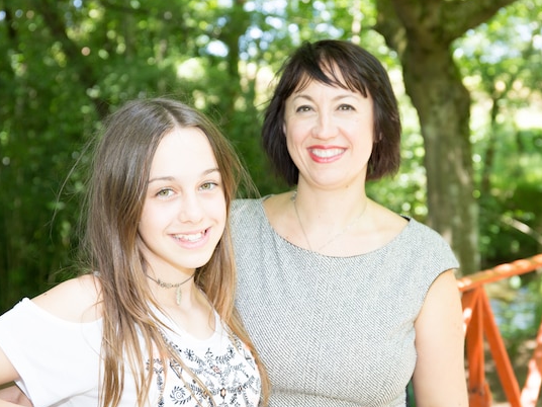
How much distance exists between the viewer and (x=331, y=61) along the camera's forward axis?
7.22 feet

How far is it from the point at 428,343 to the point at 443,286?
17cm

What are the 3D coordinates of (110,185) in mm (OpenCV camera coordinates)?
(-357, -39, 1695)

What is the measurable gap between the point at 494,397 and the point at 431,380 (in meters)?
3.69

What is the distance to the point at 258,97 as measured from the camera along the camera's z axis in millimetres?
6230

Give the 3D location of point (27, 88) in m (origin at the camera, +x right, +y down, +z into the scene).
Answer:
(-2.13, -1.01, 6.69)

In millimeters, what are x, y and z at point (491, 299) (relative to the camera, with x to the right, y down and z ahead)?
(2301, 995, 7892)

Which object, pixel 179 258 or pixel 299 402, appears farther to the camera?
pixel 299 402

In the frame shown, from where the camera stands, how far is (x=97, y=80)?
656cm

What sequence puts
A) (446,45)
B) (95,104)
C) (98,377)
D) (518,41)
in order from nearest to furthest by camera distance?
1. (98,377)
2. (446,45)
3. (95,104)
4. (518,41)

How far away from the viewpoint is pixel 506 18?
26.5 feet

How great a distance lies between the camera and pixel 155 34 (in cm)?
661

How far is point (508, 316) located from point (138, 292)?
5.98 meters

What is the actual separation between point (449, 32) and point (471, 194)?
1.11 metres

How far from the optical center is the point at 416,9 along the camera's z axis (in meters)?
4.48

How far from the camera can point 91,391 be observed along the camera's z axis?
1587mm

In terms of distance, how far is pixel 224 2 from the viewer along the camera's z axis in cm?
744

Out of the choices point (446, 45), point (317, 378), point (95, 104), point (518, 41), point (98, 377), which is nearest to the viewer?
point (98, 377)

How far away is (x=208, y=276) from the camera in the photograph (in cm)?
201

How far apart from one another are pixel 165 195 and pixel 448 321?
3.06ft

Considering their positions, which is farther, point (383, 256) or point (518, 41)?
point (518, 41)

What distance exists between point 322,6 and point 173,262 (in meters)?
5.83

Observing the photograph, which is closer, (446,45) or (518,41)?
(446,45)
